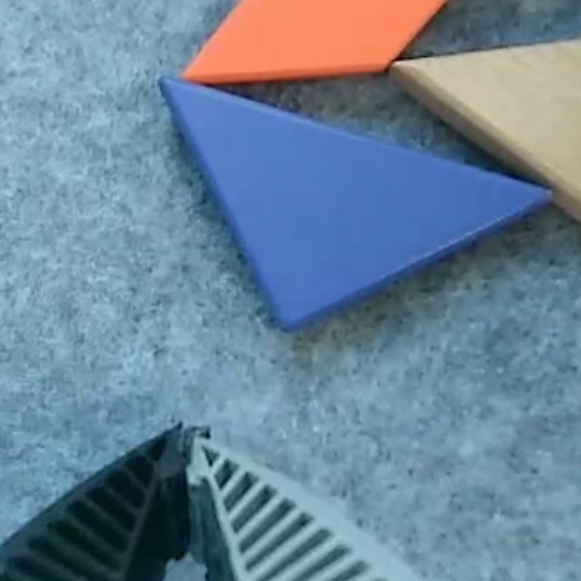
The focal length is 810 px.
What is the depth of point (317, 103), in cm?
13.8
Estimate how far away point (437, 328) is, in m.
0.132
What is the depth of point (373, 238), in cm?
12.5
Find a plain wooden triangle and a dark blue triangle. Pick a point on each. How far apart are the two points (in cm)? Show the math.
Plain wooden triangle: at (547, 116), depth ≈ 12.5 cm
Dark blue triangle: at (353, 205), depth ≈ 12.6 cm
Gap in the image plane ≈ 3.2 cm
Depth gap = 12.6 − 12.5 = 0.1 cm
Distance = √(gap in the image plane² + depth gap²) = √(3.2² + 0.1²) = 3.2 cm
